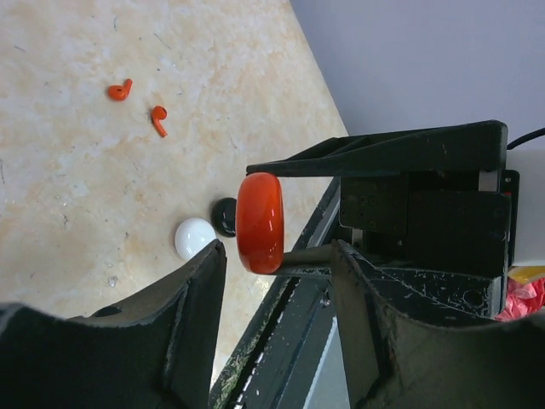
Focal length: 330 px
Q1. Has the point at (x=232, y=131) got more than 23 inches of space between it and the camera? Yes or no?
A1. No

Q2. please estimate depth for the point at (x=94, y=279)
(in inches) A rough figure will do.
A2. Approx. 11 inches

Q3. How far off is the point at (x=59, y=276) from whoever took this picture in inches? A rough figure will do.
A3. Approx. 10 inches

